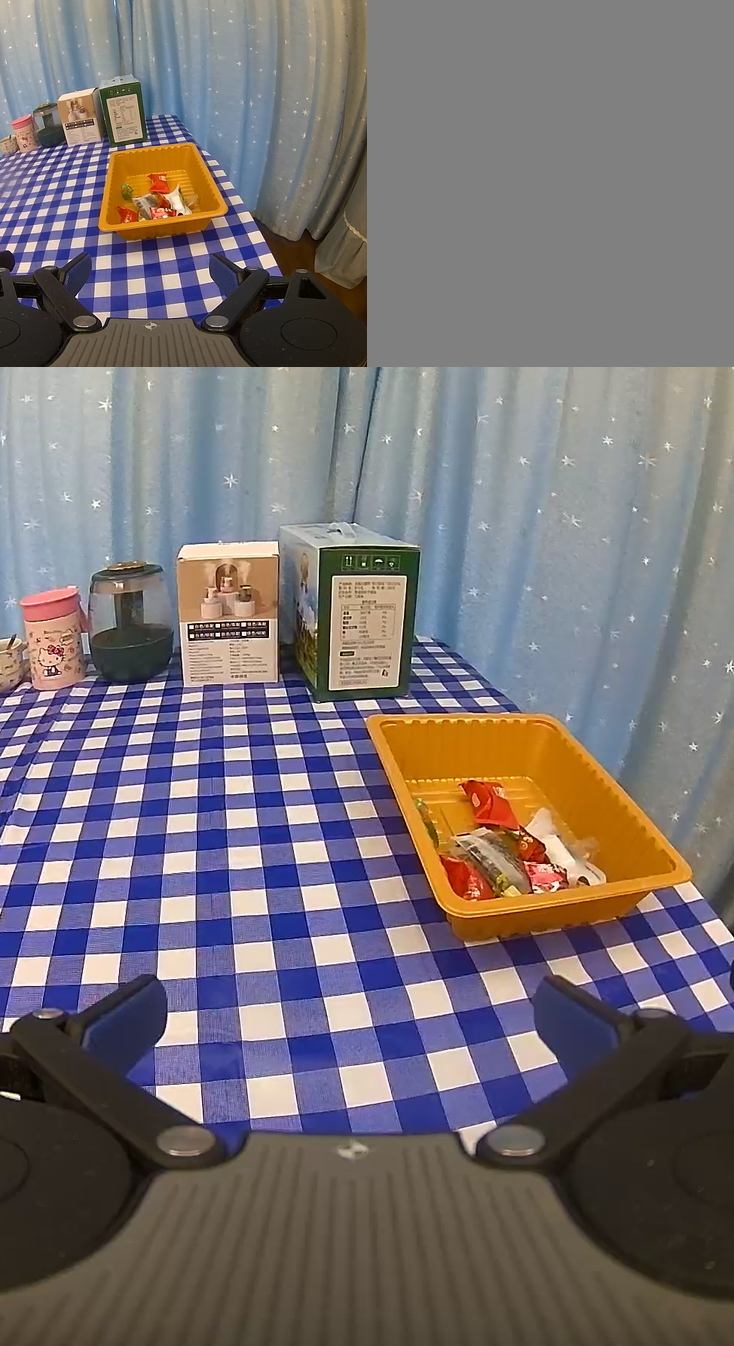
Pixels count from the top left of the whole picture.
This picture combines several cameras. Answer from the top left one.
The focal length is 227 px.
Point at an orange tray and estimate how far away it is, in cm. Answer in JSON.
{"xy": [118, 226], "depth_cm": 35.8}
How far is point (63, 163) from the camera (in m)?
0.674
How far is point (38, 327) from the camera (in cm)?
5.0
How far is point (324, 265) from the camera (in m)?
0.983
